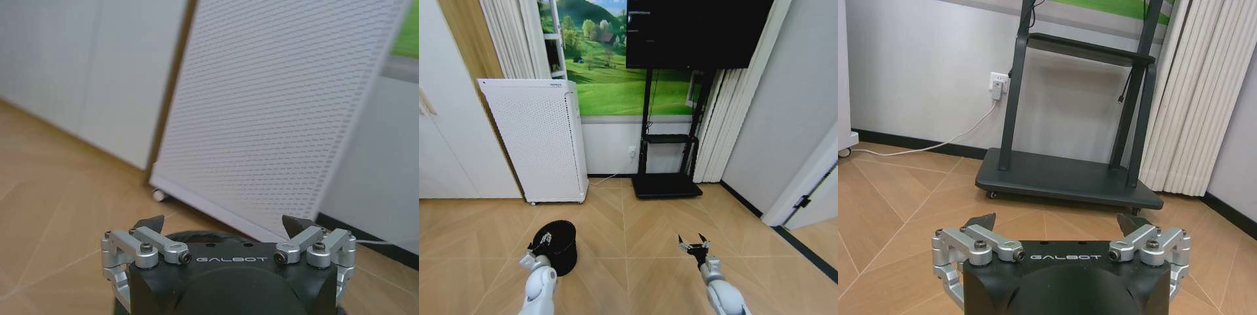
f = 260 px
Input: In this picture, how far from the camera is point <335, 154> in cm?
Output: about 66.5 cm
Input: In this picture, how far from the camera is point <200, 33> in cm?
Output: about 80.2 cm
Input: In this picture, how far from the camera is point <7, 152> in cm?
Output: about 96.2 cm
